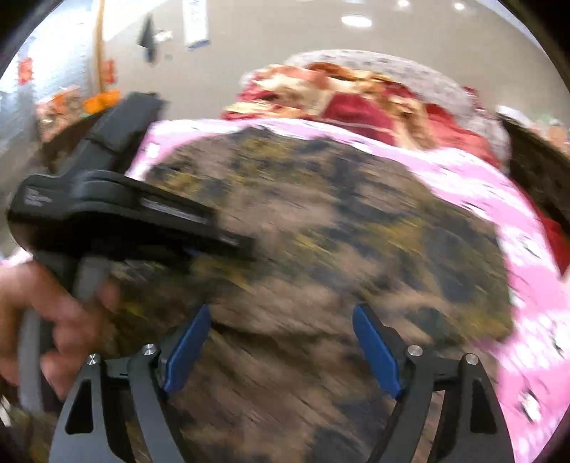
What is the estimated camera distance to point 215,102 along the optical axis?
48.77 inches

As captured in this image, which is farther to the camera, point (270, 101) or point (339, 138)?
point (270, 101)

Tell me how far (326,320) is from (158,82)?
1.99 metres

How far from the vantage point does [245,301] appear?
6.00 inches

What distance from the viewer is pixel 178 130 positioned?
35.3 centimetres

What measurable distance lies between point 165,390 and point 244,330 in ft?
0.26

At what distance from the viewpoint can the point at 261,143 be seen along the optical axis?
11.30 inches

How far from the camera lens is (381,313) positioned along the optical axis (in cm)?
13.9

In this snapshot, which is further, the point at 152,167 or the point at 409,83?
the point at 409,83

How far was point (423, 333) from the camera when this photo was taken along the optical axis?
12.0 centimetres

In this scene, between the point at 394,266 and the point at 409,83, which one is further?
the point at 409,83

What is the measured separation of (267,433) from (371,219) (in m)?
0.20

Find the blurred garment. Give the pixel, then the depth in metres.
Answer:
(320, 227), 0.203 metres

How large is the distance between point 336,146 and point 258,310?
0.24m

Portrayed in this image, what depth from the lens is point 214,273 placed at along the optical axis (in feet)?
0.56

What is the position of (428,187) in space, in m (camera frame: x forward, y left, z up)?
(0.232, -0.193, 0.075)

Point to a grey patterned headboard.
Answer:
(392, 67)

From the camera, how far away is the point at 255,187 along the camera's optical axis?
0.25 meters

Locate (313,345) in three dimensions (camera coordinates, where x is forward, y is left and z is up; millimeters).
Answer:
(125, -20, -62)
